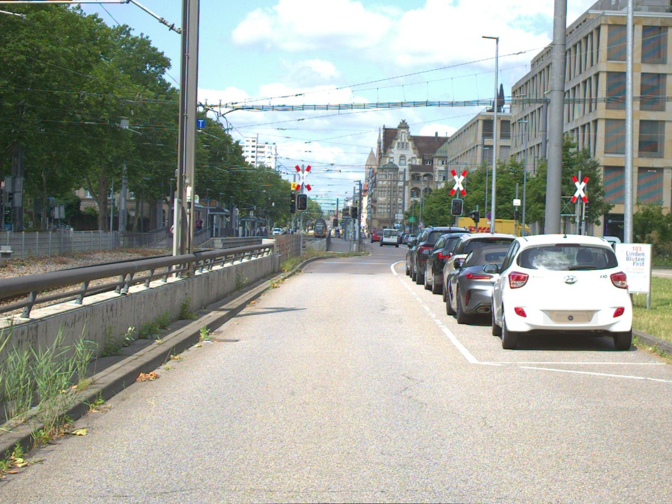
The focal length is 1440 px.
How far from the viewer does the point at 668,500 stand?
27.5ft

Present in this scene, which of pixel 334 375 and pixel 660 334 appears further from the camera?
pixel 660 334

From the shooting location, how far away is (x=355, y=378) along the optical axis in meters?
15.2

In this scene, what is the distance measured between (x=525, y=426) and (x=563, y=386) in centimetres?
291

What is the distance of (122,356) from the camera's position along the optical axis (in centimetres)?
1585

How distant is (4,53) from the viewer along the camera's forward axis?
239 ft

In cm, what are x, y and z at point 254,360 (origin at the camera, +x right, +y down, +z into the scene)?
(-96, 128, 1709)

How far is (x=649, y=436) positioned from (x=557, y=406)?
1.87 metres

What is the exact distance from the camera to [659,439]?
428 inches

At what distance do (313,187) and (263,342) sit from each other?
48717mm

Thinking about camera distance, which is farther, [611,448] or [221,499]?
[611,448]

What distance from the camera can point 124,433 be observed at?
11008mm

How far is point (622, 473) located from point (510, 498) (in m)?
1.22

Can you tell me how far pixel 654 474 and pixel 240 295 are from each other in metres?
20.9

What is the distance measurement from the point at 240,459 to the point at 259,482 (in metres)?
0.81

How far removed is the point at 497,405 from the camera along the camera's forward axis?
12878 millimetres

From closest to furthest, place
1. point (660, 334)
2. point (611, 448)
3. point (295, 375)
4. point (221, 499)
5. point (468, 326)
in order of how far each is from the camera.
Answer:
point (221, 499) → point (611, 448) → point (295, 375) → point (660, 334) → point (468, 326)

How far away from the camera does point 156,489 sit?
856 cm

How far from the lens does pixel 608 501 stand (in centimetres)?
834

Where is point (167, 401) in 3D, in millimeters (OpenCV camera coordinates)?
(-1511, 1336, 12960)

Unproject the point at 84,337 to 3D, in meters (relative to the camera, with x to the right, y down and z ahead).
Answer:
(-2.44, 0.82, 13.98)

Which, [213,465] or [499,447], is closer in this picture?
[213,465]

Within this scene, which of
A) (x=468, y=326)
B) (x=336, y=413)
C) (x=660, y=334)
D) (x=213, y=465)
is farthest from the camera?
(x=468, y=326)
